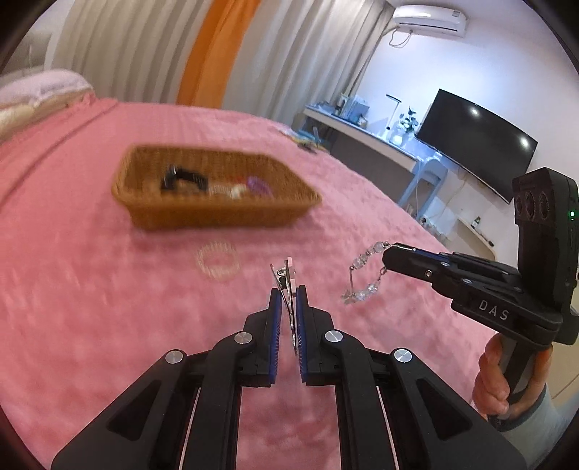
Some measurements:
By my estimate, the spot at [194, 315] is 7.0in from the camera.
The spot at [217, 165] and the spot at [330, 332] are 14.6in apart.
By my estimate, the spot at [103, 217] is 8.5in from the camera.
